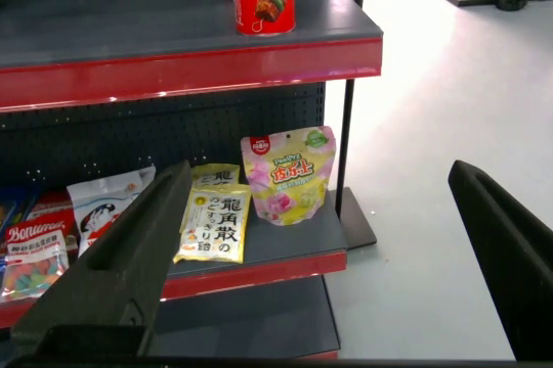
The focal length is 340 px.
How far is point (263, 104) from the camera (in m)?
0.778
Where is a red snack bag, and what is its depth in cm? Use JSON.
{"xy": [38, 238], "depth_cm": 64.8}
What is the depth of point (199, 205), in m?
0.724
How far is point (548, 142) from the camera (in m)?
1.810
